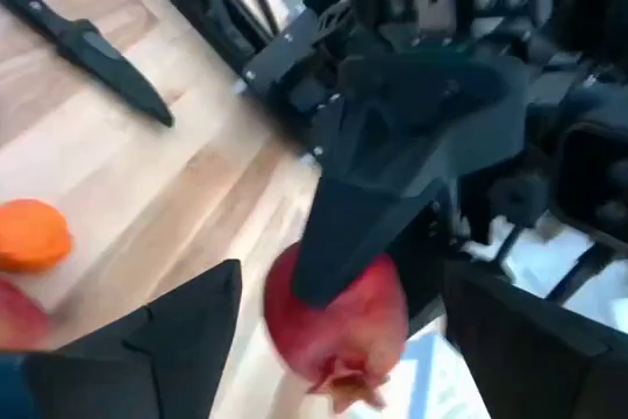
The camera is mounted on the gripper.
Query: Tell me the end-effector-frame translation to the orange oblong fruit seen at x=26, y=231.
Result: 16.7 centimetres left, 2.7 centimetres down and 9.5 centimetres forward
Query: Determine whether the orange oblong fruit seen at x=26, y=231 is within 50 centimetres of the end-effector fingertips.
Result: yes
